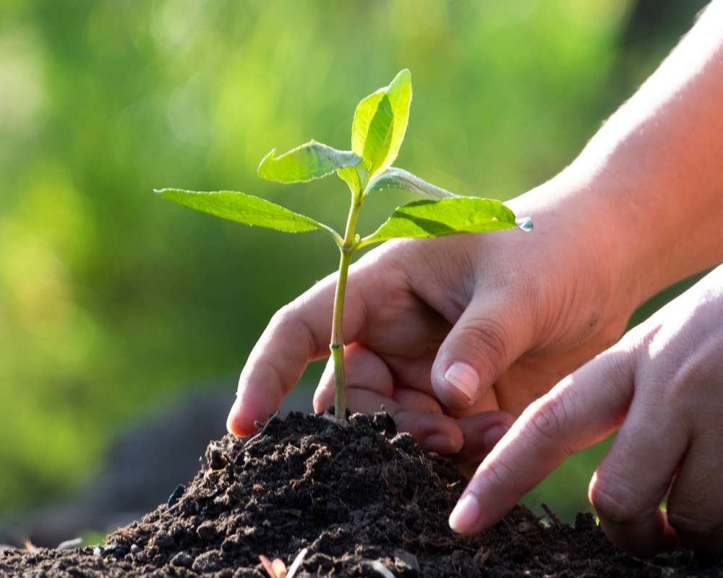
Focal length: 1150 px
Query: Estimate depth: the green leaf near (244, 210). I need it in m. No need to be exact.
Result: 0.35
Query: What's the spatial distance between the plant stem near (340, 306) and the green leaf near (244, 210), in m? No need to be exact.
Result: 0.04
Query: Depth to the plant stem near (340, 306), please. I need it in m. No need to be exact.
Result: 0.37
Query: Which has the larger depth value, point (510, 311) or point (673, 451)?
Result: point (510, 311)
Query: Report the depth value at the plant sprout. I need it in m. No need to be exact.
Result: 0.37
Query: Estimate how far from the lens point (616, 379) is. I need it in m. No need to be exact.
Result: 0.33
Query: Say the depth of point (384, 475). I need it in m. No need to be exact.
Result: 0.34
